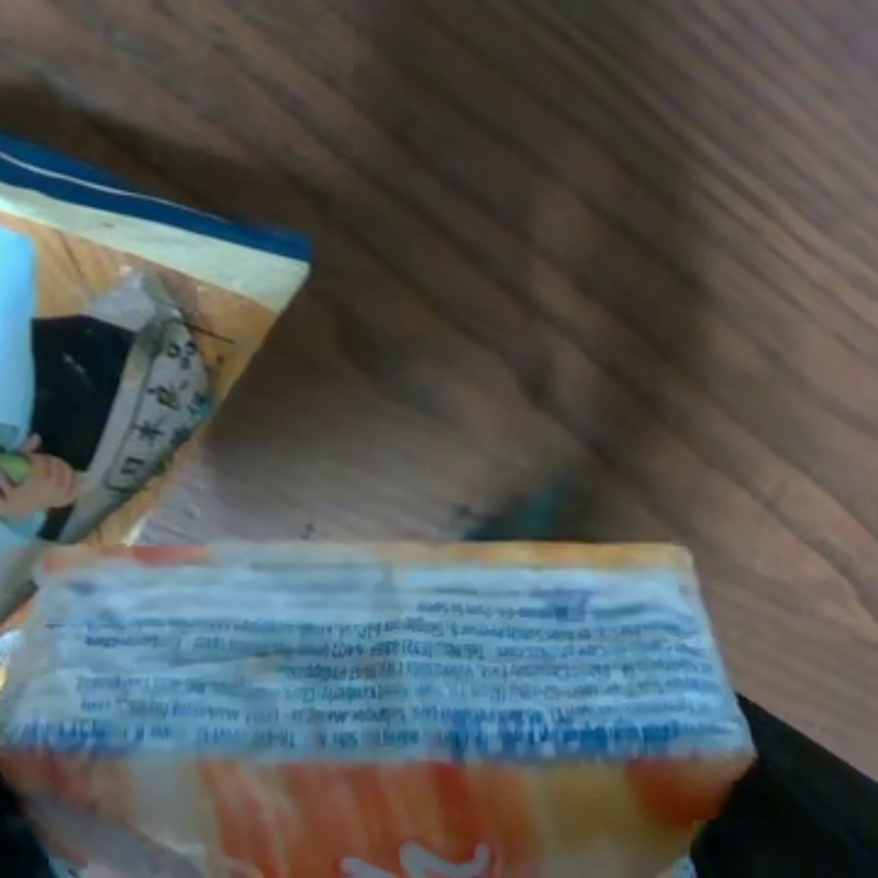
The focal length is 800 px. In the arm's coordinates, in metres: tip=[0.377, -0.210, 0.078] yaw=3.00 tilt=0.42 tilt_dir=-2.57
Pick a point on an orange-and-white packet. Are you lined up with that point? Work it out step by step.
Orange-and-white packet: at (362, 671)
Spot straight below the gripper: (359, 720)
Offset right in the image ≈ -0.005 m
Offset up in the image ≈ 0.015 m
Image right, in the arm's axes = (cos(yaw), sin(yaw)) = (cos(3.00), sin(3.00)) = (-0.990, 0.141)
Image up, in the arm's axes = (-sin(yaw), cos(yaw)) = (-0.141, -0.990)
Move = offset right × image right + offset up × image up = -0.005 × (-0.990, 0.141) + 0.015 × (-0.141, -0.990) = (0.003, -0.016) m
Target = tip + move = (0.377, -0.210) + (0.003, -0.016) = (0.380, -0.226) m
Length of the move = √(0.003² + (-0.016)²) = 0.016 m
Lined up (within 0.02 m)? 0.016 < 0.02, so yes
